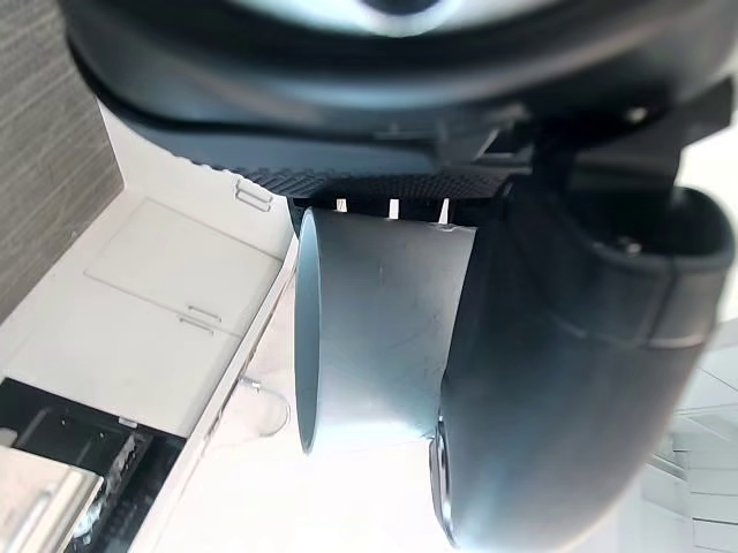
Give me the range from the camera to the spot at (204, 438). I need it in cm. A rough figure will do. Say it as you would aloud.
Answer:
one hundred thirty-eight centimetres
Give me the depth of the spot at (452, 316). I need it in cm. A rough figure will do. Say it as you would aloud.
Answer:
nine centimetres
How far is the spot at (35, 95) from me, looking through this camera in cm? A rough figure will do. Say it as you would aloud.
Answer:
ninety-three centimetres
what depth is the spot at (382, 266) at
I need it in cm. A rough figure will do. Say it as you would aloud.
Answer:
nine centimetres
Say the depth of the spot at (204, 380). I need it in cm. A rough figure will do. Say it as you would aloud.
Answer:
one hundred thirty-two centimetres
